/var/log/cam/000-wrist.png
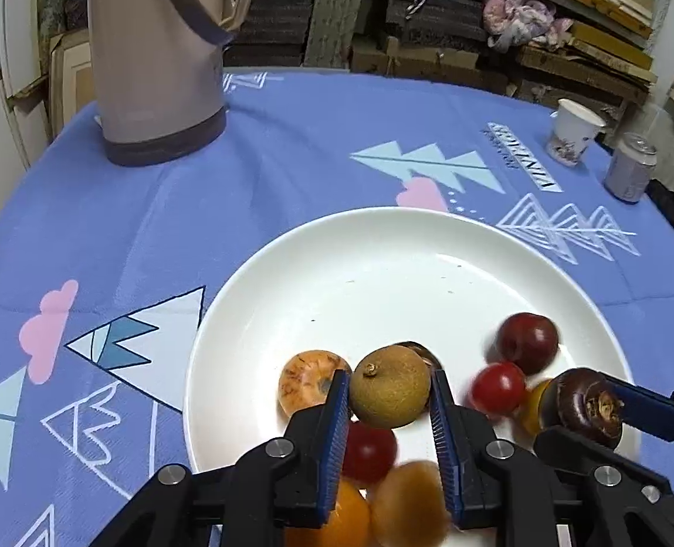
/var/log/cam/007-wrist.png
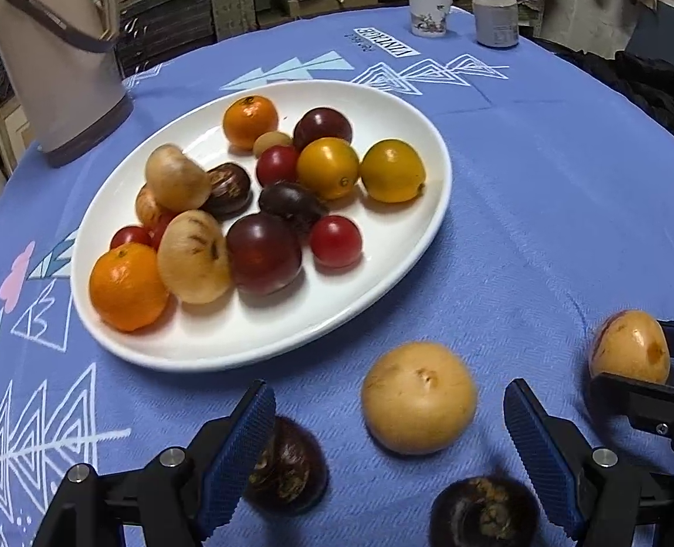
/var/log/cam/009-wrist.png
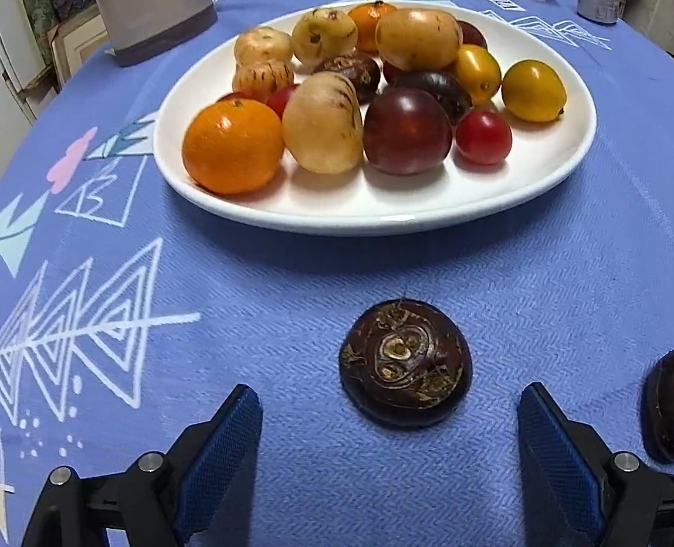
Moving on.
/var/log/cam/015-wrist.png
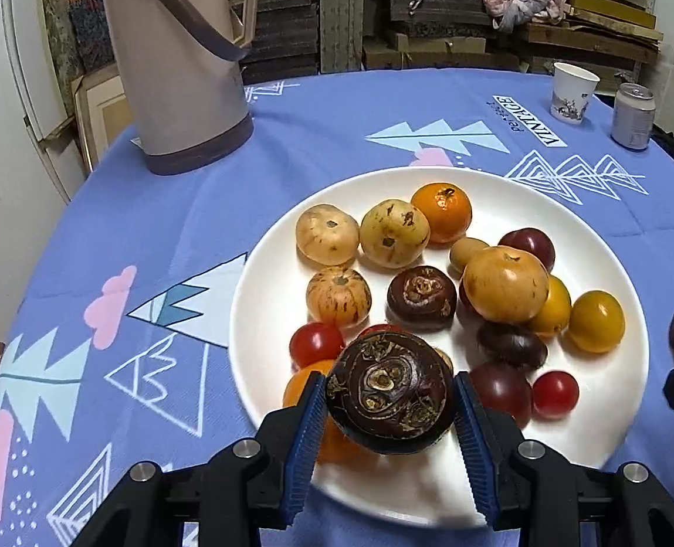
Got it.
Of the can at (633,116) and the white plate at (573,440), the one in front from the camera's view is the white plate.
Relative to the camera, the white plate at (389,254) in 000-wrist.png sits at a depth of 25.0 centimetres.
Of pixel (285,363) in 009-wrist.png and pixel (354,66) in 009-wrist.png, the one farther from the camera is pixel (354,66) in 009-wrist.png.
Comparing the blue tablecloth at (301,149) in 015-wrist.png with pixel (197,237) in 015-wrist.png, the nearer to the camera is pixel (197,237) in 015-wrist.png.
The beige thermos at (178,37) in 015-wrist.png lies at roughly 30.0 centimetres from the camera.
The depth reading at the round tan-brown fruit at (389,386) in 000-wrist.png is 10.4 centimetres.
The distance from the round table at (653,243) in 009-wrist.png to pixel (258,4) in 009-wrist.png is 53.8 centimetres.
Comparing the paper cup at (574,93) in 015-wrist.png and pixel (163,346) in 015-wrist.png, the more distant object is the paper cup at (574,93) in 015-wrist.png.
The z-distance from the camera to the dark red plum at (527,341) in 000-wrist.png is 17.7 centimetres.
